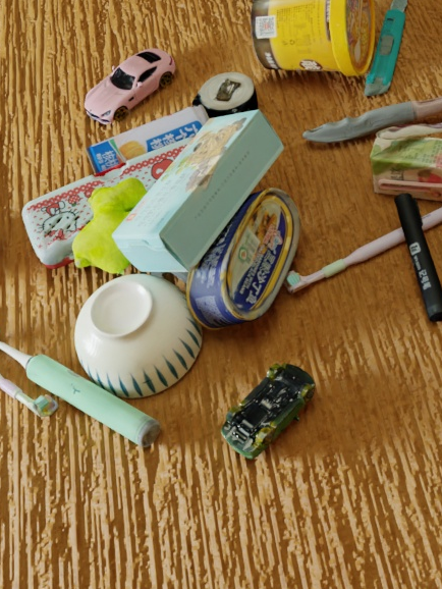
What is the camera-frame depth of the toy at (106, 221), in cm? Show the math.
Edge pixels: (130, 177), (108, 273)
Physical size across the view ≈ 9.4 cm
Size in the image = √((130 − 108)² + (273 − 177)²) = 98 px
Focal length ≈ 930 px
Distance from the camera = focal length × physical size ÷ size in the image = 930 × 9.4 ÷ 98 = 89.2 cm
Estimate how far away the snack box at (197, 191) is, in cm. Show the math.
Edge pixels: (262, 112), (137, 269)
Physical size across the view ≈ 18.7 cm
Size in the image = √((262 − 137)² + (269 − 112)²) = 201 px
Distance from the camera = focal length × physical size ÷ size in the image = 930 × 18.7 ÷ 201 = 86.5 cm
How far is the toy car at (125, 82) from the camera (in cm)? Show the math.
Edge pixels: (87, 114), (170, 54)
Physical size across the view ≈ 12.0 cm
Size in the image = √((170 − 87)² + (114 − 54)²) = 102 px
Distance from the camera = focal length × physical size ÷ size in the image = 930 × 12.0 ÷ 102 = 109.4 cm
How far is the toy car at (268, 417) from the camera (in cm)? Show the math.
Edge pixels: (306, 371), (231, 448)
Physical size across the view ≈ 9.0 cm
Size in the image = √((306 − 231)² + (448 − 371)²) = 107 px
Distance from the camera = focal length × physical size ÷ size in the image = 930 × 9.0 ÷ 107 = 78.2 cm
